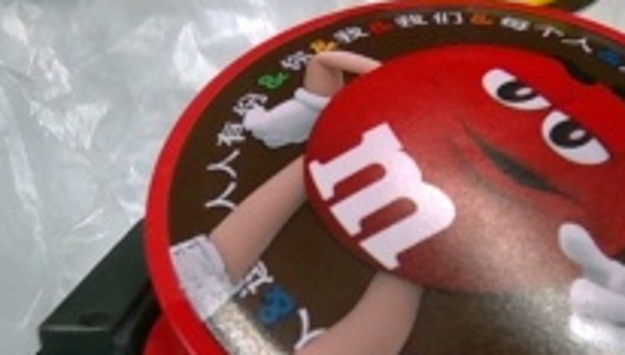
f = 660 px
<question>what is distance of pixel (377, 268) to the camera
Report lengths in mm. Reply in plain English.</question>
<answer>Pixel (377, 268) is at a depth of 56 millimeters.</answer>
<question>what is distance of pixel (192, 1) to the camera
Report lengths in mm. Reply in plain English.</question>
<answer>Pixel (192, 1) is at a depth of 215 millimeters.</answer>
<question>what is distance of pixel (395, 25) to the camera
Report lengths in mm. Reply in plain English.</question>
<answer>Pixel (395, 25) is at a depth of 78 millimeters.</answer>
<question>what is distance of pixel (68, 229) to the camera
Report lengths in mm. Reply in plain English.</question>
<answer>Pixel (68, 229) is at a depth of 186 millimeters.</answer>
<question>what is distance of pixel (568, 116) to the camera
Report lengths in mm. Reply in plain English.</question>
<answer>Pixel (568, 116) is at a depth of 65 millimeters.</answer>
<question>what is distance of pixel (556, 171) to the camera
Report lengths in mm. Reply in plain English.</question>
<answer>Pixel (556, 171) is at a depth of 61 millimeters.</answer>
